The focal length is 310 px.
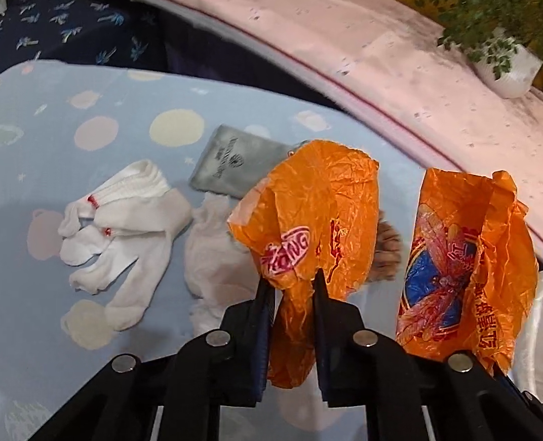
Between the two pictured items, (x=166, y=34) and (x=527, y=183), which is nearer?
(x=527, y=183)

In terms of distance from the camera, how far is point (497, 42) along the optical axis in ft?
1.455

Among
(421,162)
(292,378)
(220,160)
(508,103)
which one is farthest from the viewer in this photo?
(508,103)

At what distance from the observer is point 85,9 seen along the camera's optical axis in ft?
1.414

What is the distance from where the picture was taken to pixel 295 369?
0.345 ft

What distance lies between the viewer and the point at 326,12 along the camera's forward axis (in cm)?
47.0

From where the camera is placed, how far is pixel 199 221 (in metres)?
0.225

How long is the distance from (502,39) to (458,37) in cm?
11.6

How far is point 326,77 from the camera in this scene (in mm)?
345

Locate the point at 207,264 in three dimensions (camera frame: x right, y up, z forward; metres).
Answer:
(-0.043, -0.030, 0.204)

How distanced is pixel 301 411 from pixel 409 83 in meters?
0.420

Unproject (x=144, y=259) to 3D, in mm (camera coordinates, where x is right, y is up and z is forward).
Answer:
(-87, -28, 200)

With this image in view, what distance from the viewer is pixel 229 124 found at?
29.8cm

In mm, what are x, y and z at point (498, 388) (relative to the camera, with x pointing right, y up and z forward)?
(52, -41, 51)

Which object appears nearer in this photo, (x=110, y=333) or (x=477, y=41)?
(x=110, y=333)

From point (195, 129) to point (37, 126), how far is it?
0.578 feet

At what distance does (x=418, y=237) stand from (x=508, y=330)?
86 millimetres

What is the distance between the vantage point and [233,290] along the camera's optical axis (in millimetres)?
197

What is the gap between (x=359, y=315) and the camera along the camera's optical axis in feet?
0.303

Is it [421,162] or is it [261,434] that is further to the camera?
[421,162]

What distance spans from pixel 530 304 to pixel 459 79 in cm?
52.5

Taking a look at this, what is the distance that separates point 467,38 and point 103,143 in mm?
647

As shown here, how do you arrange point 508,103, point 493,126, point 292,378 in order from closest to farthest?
point 292,378 → point 493,126 → point 508,103
